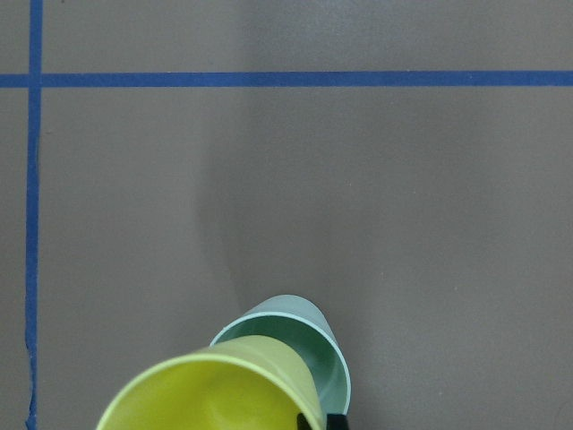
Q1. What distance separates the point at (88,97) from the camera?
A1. About 0.301 m.

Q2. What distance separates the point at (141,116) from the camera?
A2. About 0.298 m.

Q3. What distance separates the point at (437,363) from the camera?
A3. About 0.285 m.

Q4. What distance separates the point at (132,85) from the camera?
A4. About 0.298 m.

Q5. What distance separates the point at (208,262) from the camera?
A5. About 0.297 m.

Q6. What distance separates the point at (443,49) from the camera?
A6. About 0.278 m.

